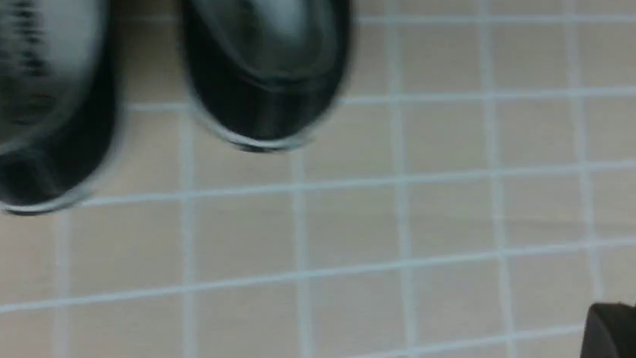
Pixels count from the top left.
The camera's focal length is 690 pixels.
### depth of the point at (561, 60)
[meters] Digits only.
0.341

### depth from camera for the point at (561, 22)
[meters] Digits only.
0.344

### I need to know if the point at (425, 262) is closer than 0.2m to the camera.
No.

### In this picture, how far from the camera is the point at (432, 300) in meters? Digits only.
0.309

